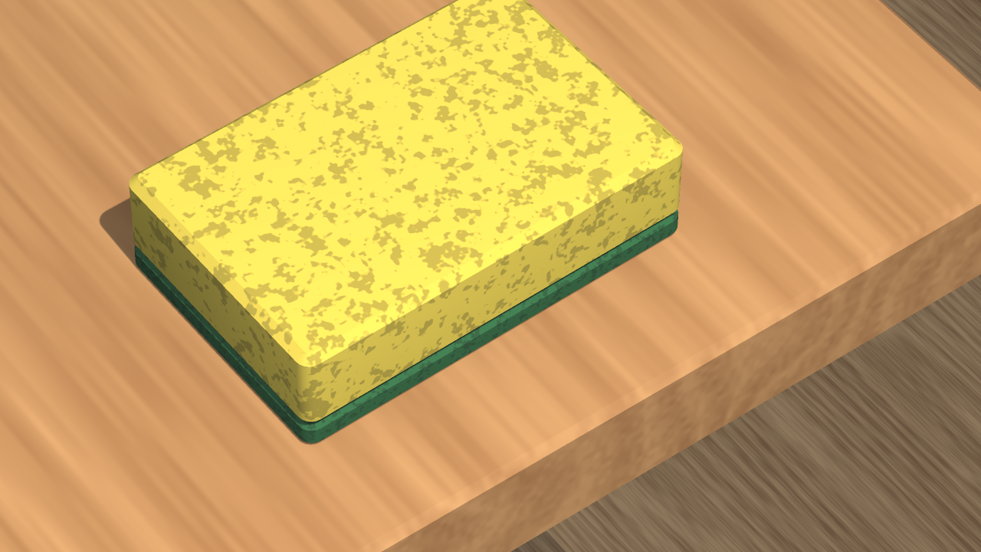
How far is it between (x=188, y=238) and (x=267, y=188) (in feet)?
0.068

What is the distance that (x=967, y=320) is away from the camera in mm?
1949

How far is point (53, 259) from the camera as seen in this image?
2.892 feet

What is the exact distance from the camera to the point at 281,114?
87.2 centimetres

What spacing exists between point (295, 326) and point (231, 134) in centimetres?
5.5

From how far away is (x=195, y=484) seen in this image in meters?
0.842

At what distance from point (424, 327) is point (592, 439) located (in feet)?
0.143

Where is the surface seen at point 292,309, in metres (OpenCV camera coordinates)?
(-0.040, 0.007, 0.837)

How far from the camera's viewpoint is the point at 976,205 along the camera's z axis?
89.7 centimetres

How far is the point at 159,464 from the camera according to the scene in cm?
84.5

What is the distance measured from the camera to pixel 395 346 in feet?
2.769

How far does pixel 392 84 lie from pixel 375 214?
0.122 feet

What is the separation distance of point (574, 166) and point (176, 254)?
8.5 centimetres

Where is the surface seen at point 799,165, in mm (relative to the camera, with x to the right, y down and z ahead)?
(68, -24, 902)

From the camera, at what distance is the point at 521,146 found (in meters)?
0.867

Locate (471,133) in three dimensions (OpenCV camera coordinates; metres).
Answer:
(-0.004, -0.030, 0.869)

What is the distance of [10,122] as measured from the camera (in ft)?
2.978

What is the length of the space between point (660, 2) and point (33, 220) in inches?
6.04
